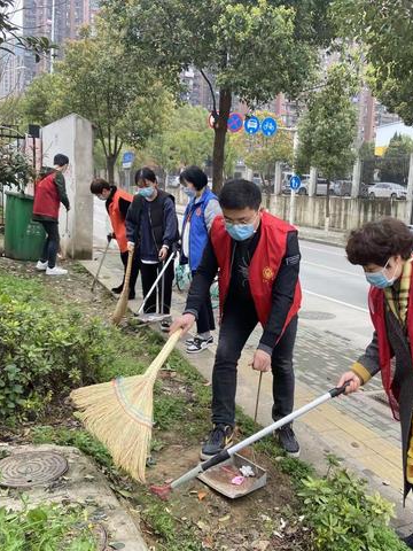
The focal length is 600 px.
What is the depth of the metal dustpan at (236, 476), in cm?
313.7
